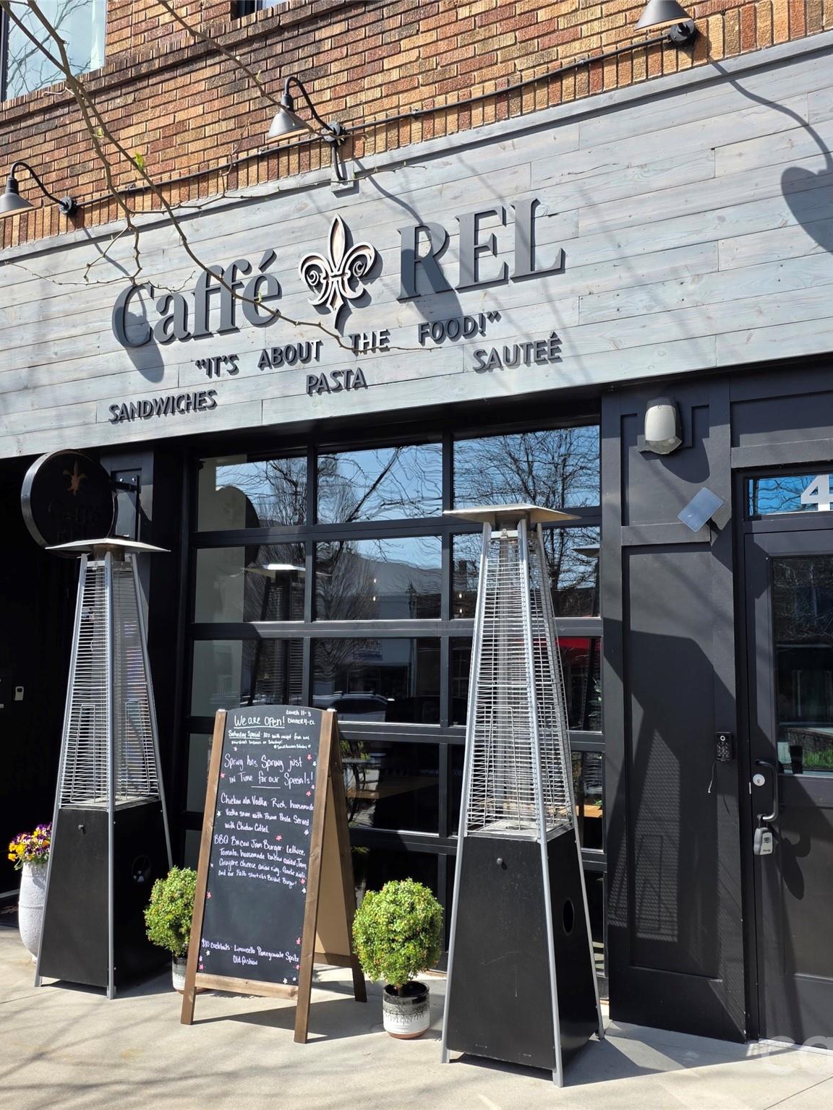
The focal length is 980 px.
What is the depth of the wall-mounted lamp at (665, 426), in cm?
438.3
